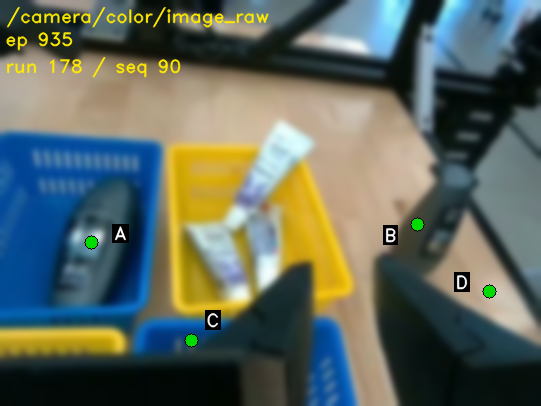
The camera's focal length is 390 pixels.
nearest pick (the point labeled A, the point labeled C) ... The point labeled C
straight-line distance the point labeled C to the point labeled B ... 18.3 cm
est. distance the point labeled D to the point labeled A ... 33.3 cm
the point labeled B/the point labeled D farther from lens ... The point labeled D
